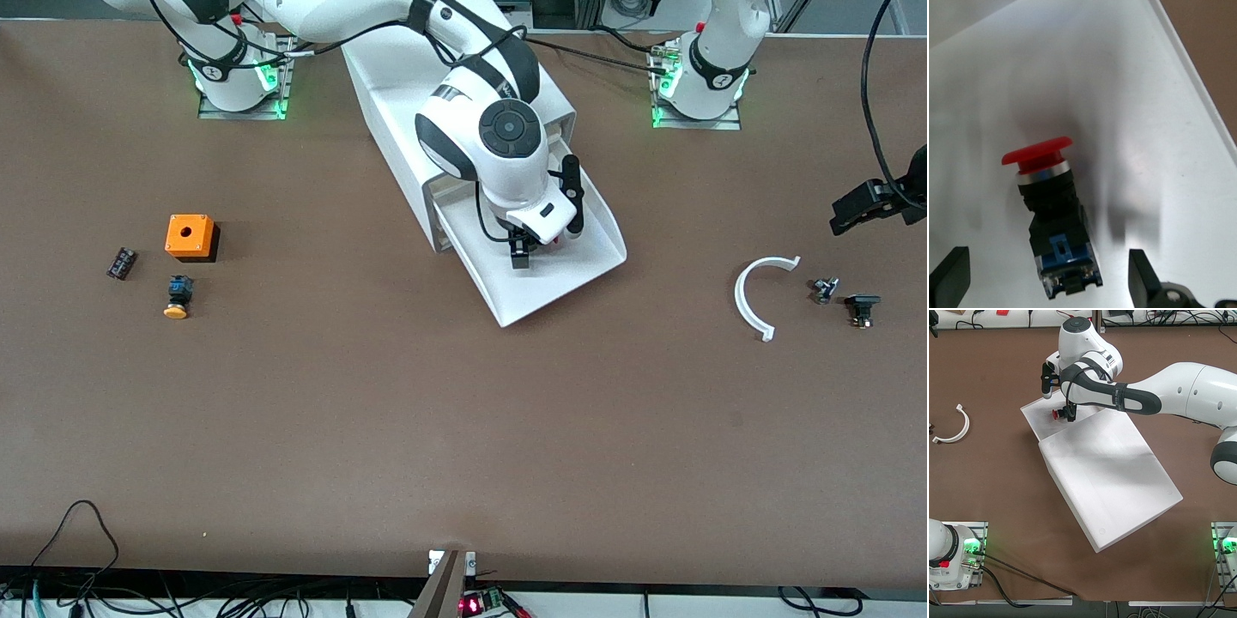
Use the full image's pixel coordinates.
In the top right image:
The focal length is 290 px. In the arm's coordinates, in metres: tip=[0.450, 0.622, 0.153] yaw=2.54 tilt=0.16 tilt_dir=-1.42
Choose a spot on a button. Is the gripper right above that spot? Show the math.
Button: pixel (1051, 214)
Spot straight below the gripper: (1052, 257)
Offset right in the picture ≈ 0.004 m
Offset up in the picture ≈ 0.028 m
Picture right, in the arm's axes = (cos(yaw), sin(yaw)) = (cos(2.54), sin(2.54)) = (-0.824, 0.566)
Picture up, in the arm's axes = (-sin(yaw), cos(yaw)) = (-0.566, -0.824)
Move = offset right * picture right + offset up * picture up = 0.004 * (-0.824, 0.566) + 0.028 * (-0.566, -0.824) = (-0.019, -0.021) m
Goal = tip + move = (0.450, 0.622) + (-0.019, -0.021) = (0.431, 0.601) m
Distance to move = sqrt((-0.019)^2 + (-0.021)^2) = 0.028 m
Lined up (within 0.02 m)? 0.028 >= 0.02, so no
